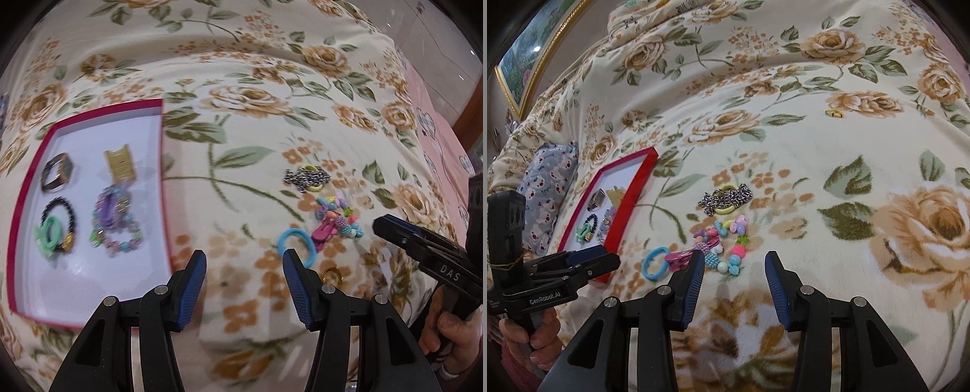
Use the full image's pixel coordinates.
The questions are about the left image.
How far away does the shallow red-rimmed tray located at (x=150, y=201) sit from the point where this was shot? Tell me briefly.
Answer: About 17.1 centimeters.
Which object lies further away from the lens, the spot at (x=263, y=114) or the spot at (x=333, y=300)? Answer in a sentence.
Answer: That's the spot at (x=263, y=114).
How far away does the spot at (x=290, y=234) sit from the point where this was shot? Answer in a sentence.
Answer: Its depth is about 17.4 centimeters.
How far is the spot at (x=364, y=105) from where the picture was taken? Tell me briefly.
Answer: Somewhere near 45.4 centimeters.
